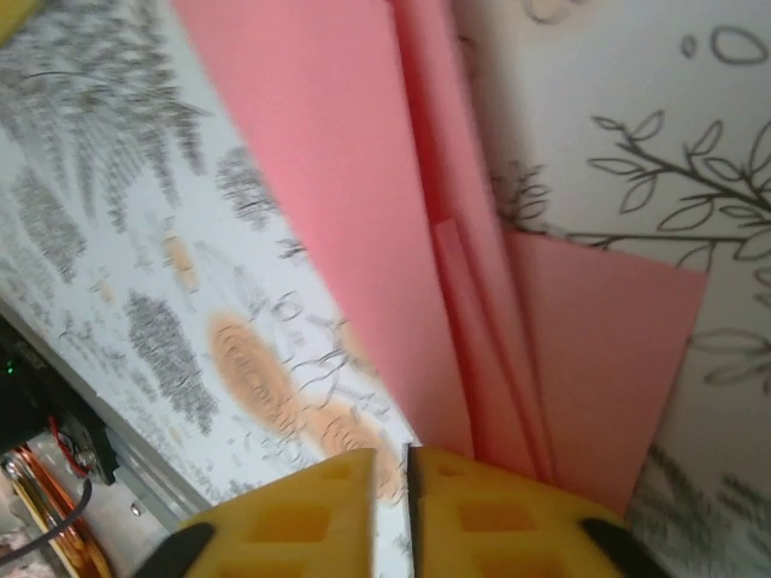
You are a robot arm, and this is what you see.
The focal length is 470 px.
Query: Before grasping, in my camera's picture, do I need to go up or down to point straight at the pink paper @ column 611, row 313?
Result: up
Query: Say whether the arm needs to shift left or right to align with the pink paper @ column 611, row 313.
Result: right
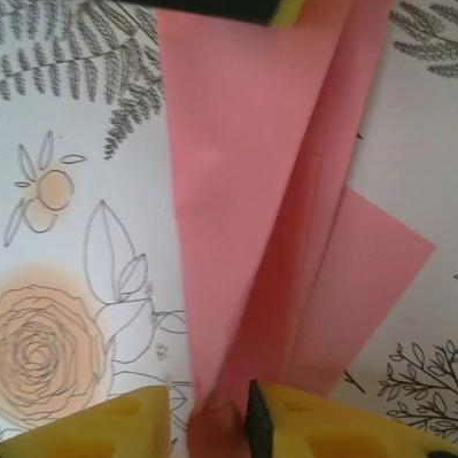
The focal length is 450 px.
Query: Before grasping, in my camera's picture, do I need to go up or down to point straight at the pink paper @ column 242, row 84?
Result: up
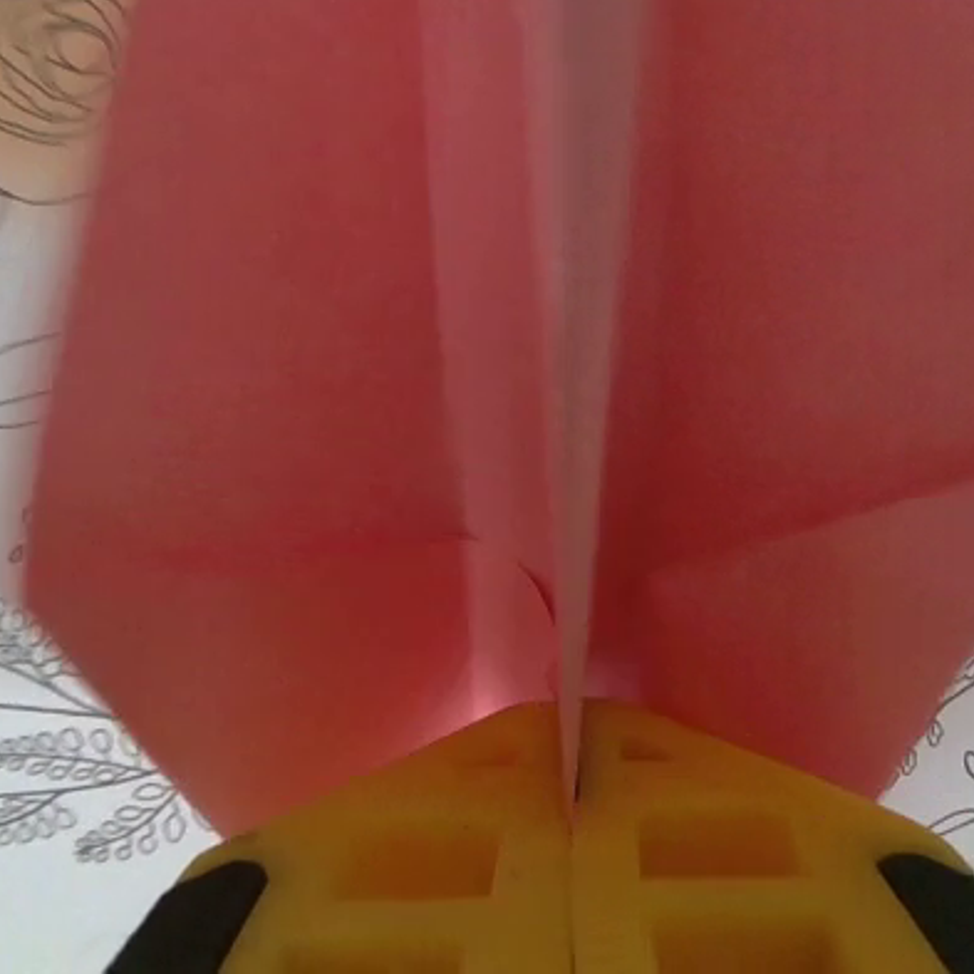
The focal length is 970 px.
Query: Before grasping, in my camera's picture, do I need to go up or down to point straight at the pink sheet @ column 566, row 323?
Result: up
